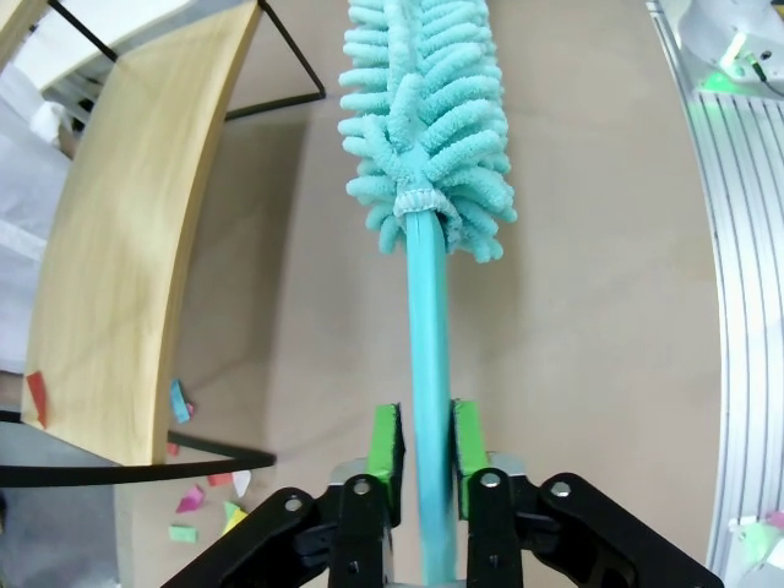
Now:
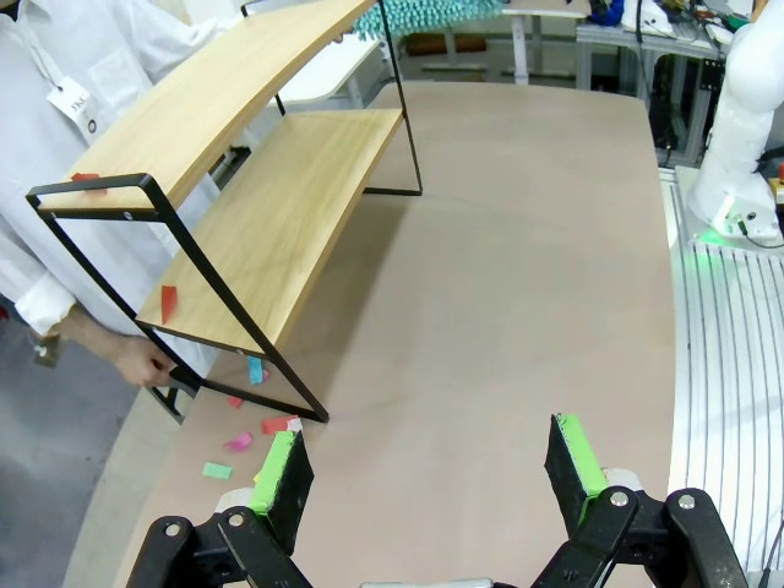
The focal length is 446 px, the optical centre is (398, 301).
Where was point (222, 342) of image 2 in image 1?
[101, 455]
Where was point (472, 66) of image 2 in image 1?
out of view
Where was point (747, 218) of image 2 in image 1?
[761, 58]
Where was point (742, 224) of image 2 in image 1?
[758, 67]
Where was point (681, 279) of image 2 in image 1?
[693, 142]
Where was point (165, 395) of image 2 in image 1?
hidden
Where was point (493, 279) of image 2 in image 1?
hidden
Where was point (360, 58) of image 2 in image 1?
out of view
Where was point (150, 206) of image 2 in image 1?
out of view
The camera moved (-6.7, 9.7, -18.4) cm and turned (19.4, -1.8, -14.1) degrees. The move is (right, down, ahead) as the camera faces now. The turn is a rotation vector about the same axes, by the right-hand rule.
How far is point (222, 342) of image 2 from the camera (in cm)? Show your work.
Same point in image 1: (101, 455)
Lens distortion: too large to triangulate
Depth: about 40.4 cm
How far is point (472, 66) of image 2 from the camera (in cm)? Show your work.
Same point in image 1: out of view, so can't triangulate
Depth: about 288.6 cm
